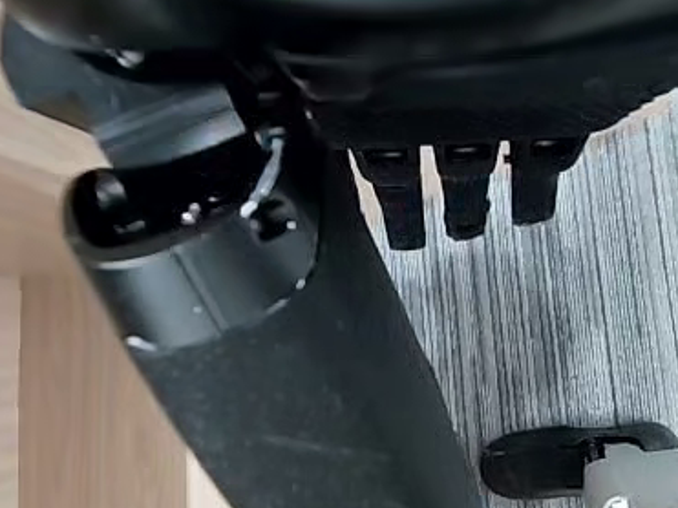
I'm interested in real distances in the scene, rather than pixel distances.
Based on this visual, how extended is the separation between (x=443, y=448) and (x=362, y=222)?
47 mm

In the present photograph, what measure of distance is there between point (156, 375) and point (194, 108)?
3.5cm

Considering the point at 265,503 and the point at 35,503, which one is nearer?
the point at 265,503

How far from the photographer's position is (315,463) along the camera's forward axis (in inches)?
3.30

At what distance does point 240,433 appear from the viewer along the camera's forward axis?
0.263 ft

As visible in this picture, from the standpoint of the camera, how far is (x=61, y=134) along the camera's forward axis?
11.00 inches

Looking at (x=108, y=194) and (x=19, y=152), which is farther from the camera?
(x=19, y=152)

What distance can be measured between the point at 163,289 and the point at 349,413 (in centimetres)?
3.3

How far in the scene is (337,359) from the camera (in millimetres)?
78

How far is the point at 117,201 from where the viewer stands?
0.074 meters

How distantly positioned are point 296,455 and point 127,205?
0.140ft

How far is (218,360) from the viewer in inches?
2.89

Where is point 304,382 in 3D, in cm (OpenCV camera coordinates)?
(-0.5, 1.8, 7.7)

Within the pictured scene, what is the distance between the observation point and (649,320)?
51.6 cm

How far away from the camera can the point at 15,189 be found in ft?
1.052

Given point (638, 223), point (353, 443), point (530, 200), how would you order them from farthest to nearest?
1. point (638, 223)
2. point (530, 200)
3. point (353, 443)

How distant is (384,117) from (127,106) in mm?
30

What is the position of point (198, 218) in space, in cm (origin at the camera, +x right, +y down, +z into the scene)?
(-1.7, -0.4, 7.2)

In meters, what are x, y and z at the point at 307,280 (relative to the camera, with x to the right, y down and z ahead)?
(-0.004, 0.004, 0.073)

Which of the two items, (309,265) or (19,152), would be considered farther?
(19,152)

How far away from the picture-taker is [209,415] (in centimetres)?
7.9

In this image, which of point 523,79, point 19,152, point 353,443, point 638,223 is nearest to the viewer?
point 523,79
